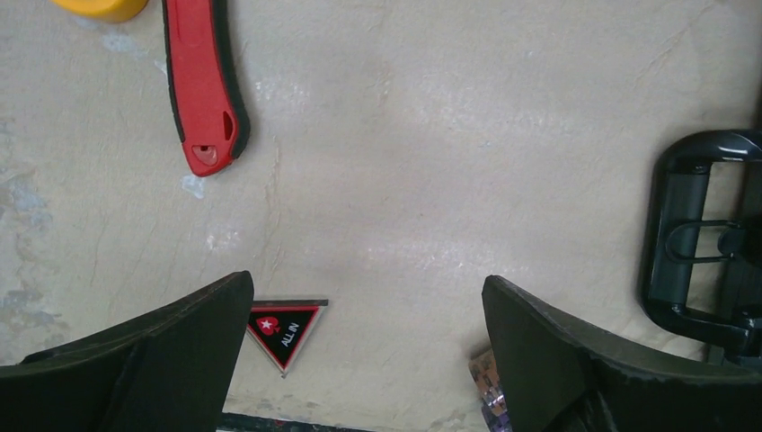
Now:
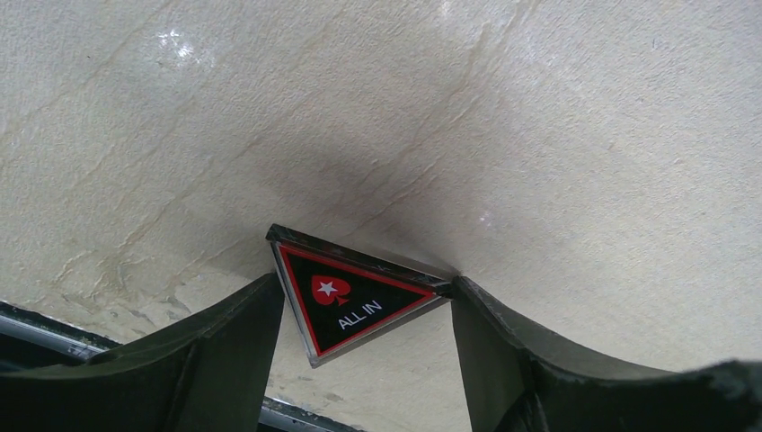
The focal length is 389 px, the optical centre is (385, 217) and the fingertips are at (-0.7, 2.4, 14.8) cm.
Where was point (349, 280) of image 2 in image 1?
[275, 315]
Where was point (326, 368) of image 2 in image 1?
[296, 382]
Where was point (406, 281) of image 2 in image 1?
[298, 308]
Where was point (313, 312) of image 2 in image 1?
[267, 341]
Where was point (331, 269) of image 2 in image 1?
[264, 313]
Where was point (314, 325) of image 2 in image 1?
[271, 349]
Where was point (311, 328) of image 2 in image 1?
[271, 351]
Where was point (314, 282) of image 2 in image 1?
[259, 322]
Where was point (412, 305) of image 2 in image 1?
[312, 318]
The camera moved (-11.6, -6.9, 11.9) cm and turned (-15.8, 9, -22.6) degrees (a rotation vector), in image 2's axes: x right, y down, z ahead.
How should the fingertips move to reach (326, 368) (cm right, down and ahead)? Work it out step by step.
Match in image 1: (296, 382)
Lens distortion: small
With the camera's turn undone = (296, 382) rotated by (15.8, -9, 22.6) degrees = (201, 217)
Disparity in y = 217 - 368 = -151 px
Pixels from centre = 217 - 217 = 0 px
Depth = (focal length · move down - pixels from centre · move ahead) / disparity = (389 · (-6.9) - 0 · 11.9) / (-151) = (-2684.1 - 0) / (-151) = -2684.1 / (-151) = 17.8 cm
Right of the camera = (x - centre x) · depth / focal length = (326 - 385) · 17.8 / 389 = -2.7 cm
Down from the camera = (y - centre y) · depth / focal length = (368 - 217) · 17.8 / 389 = 6.9 cm
Offset = (right, down, depth) - fingertips = (-2.7, 6.9, 17.8) - (-0.7, 2.4, 14.8) = (-2.0, 4.5, 3.0) cm
Between the fingers? no
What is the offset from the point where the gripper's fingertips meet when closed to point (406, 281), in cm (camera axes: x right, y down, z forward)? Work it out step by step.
Match in image 1: (298, 308)
Lens distortion: small
With the camera's turn undone = (298, 308) rotated by (15.8, -9, 22.6) degrees = (225, 149)
Disparity in x = 225 - 406 = -181 px
Pixels from centre = 225 - 385 = -160 px
Depth = (focal length · move right - pixels from centre · move ahead) / disparity = (389 · (-11.6) - (-160) · 11.9) / (-181) = (-4512.4 - (-1904)) / (-181) = -2608.4 / (-181) = 14.4 cm
Right of the camera = (x - centre x) · depth / focal length = (406 - 385) · 14.4 / 389 = 0.8 cm
Down from the camera = (y - centre y) · depth / focal length = (281 - 217) · 14.4 / 389 = 2.4 cm
Offset = (right, down, depth) - fingertips = (0.8, 2.4, 14.4) - (-0.7, 2.4, 14.8) = (1.5, 0.0, -0.4) cm
Between the fingers? yes
